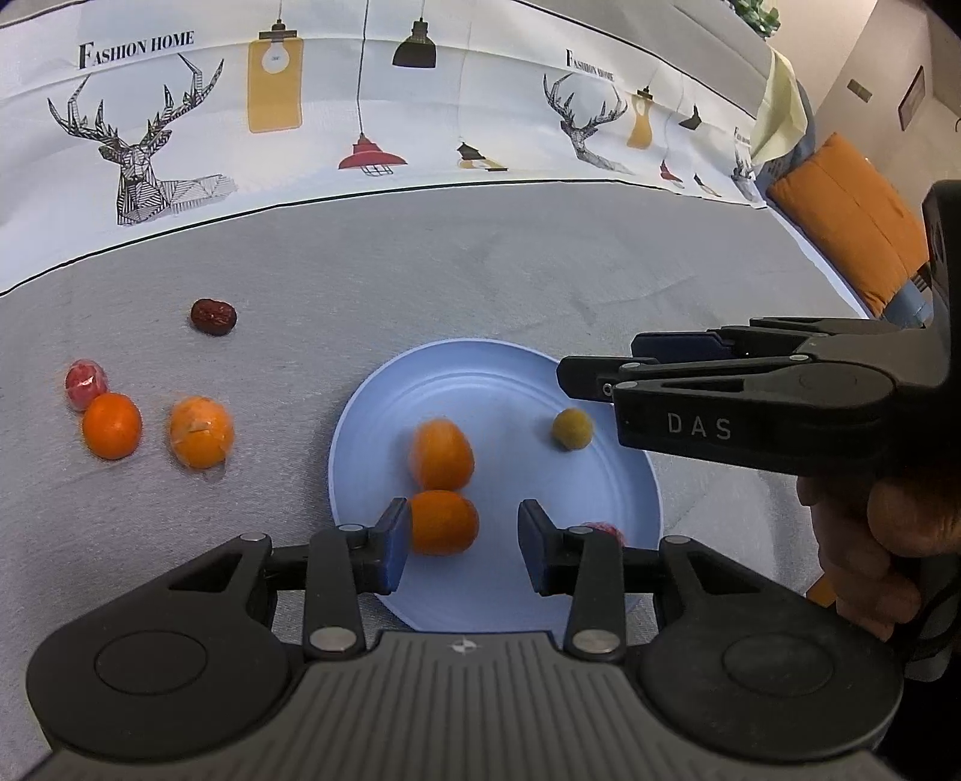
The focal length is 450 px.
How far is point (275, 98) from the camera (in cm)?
35.9
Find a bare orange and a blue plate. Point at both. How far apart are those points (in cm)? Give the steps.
Bare orange: pixel (442, 456), depth ≈ 22.7 cm
Blue plate: pixel (498, 392), depth ≈ 29.2 cm
Gap in the image plane ≈ 4.8 cm
Depth gap = 29.2 − 22.7 = 6.5 cm
Straight-line distance = √(gap in the image plane² + depth gap²) = √(4.8² + 6.5²) = 8.1 cm
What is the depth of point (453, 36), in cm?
40.5
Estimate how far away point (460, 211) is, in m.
0.417
